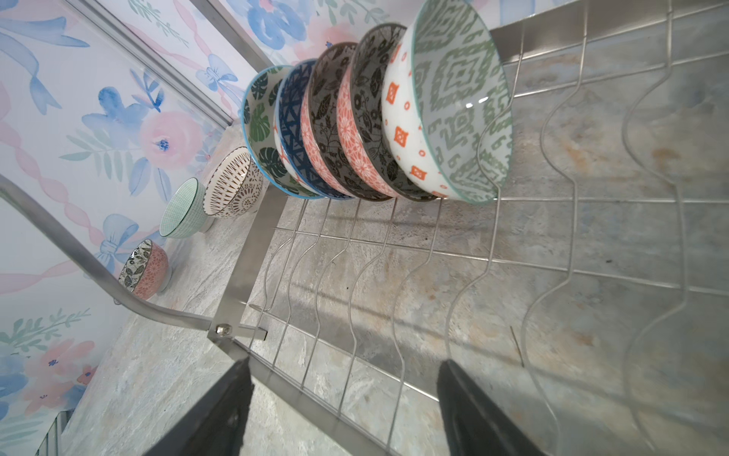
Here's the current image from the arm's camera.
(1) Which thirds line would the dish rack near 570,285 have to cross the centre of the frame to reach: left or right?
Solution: left
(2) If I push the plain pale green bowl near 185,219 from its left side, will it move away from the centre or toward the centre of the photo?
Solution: toward the centre
